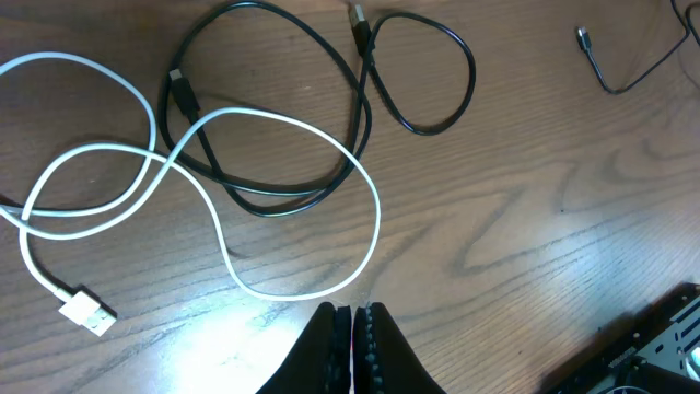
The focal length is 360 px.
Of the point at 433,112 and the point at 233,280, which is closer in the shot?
the point at 233,280

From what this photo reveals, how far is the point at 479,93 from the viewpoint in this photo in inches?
12.58

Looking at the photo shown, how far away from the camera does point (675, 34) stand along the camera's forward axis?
0.46 metres

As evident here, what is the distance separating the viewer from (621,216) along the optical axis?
1.342 feet

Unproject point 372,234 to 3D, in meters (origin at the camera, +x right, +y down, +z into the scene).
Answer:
(0.015, 0.029, 0.275)

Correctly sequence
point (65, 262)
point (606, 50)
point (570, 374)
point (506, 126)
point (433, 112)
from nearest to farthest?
point (65, 262) → point (433, 112) → point (506, 126) → point (570, 374) → point (606, 50)

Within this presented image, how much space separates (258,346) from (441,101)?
23.8 centimetres

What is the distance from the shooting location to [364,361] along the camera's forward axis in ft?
0.24

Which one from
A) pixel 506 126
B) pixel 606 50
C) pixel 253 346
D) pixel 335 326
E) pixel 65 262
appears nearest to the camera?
pixel 335 326

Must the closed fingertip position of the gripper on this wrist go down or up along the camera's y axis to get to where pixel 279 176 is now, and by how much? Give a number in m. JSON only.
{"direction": "up", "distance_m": 0.048}

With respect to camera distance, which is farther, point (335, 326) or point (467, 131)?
point (467, 131)

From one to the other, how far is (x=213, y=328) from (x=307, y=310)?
2.49 inches

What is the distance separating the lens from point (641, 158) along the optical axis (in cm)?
42.6

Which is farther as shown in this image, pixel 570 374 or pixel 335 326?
pixel 570 374

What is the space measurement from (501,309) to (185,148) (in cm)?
29.9

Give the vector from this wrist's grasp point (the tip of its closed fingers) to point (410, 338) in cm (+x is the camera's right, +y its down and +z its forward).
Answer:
(4.8, 8.1, 19.4)

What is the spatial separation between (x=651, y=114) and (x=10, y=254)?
2.031 ft

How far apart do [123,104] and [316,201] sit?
0.13 metres

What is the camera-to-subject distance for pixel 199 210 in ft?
0.73

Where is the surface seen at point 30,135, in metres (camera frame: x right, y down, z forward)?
(-0.174, -0.034, 0.189)

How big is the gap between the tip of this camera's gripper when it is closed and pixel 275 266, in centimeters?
15.8

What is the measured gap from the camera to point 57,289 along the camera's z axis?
7.60 inches

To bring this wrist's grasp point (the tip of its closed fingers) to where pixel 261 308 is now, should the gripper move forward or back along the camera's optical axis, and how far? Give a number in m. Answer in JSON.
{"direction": "forward", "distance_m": 0.145}

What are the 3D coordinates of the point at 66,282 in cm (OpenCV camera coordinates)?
(-16.0, 4.7, 19.6)

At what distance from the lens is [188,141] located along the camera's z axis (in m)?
0.22

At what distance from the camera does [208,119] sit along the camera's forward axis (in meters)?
0.22

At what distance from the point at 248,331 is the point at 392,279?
0.11 metres
